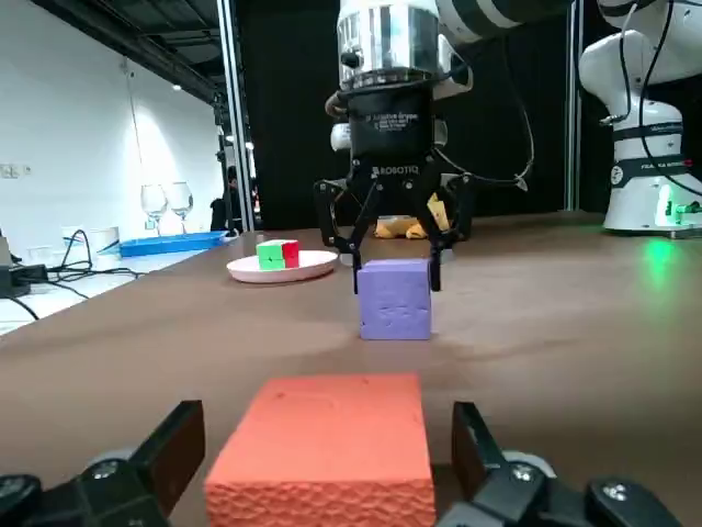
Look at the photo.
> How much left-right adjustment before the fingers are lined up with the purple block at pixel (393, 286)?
The arm's lateral step to align the jaws with the purple block at pixel (393, 286) is 3.9 cm to the right.
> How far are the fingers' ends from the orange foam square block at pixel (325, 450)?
The gap from the gripper tips to the orange foam square block at pixel (325, 450) is around 3.6 cm.
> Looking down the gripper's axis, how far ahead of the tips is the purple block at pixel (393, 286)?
Along the tool axis, the purple block at pixel (393, 286) sits beyond the tool tip by 20.7 cm.
